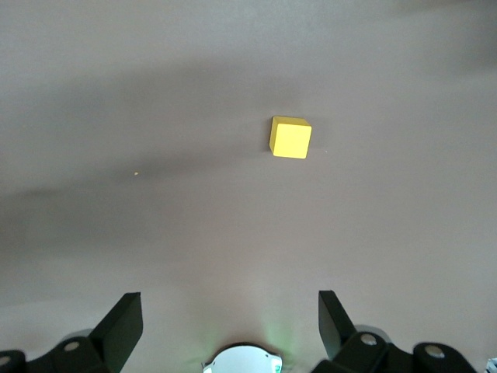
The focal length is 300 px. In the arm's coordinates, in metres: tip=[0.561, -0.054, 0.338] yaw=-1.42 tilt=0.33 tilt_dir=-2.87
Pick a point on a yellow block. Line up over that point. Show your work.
Yellow block: pixel (290, 132)
Where the gripper would land: (231, 132)
Error right in the image ≈ 0.086 m
Error up in the image ≈ 0.009 m
Image right, in the arm's axes = (cos(yaw), sin(yaw)) = (cos(-1.42), sin(-1.42)) = (0.150, -0.989)
Image up, in the arm's axes = (-sin(yaw), cos(yaw)) = (0.989, 0.150)
Move = error right * image right + error up * image up = 0.086 * (0.150, -0.989) + 0.009 * (0.989, 0.150) = (0.022, -0.084) m
Goal = tip + move = (0.561, -0.054) + (0.022, -0.084) = (0.583, -0.138) m
Distance to move = sqrt(0.022^2 + (-0.084)^2) = 0.087 m
Lined up before moving (within 0.02 m)? 0.087 >= 0.02, so no
